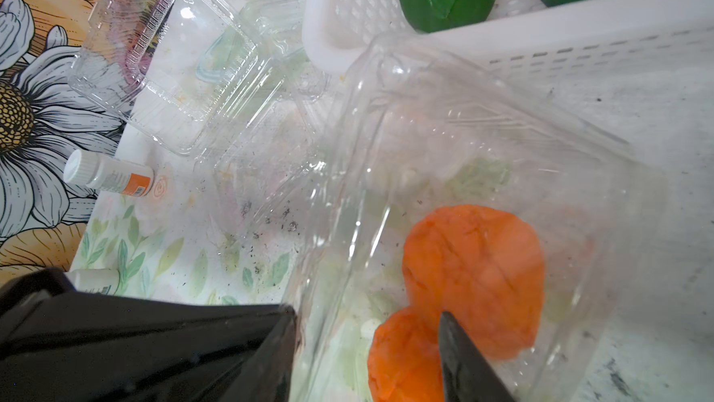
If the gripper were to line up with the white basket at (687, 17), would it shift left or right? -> right
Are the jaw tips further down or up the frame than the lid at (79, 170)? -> down
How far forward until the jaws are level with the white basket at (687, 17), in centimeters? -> about 3.7 cm
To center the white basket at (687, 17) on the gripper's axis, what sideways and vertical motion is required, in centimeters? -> 10.3 cm to the right and 9.0 cm up
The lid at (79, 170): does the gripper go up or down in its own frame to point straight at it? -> down
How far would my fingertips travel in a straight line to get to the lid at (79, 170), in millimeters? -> about 412 mm
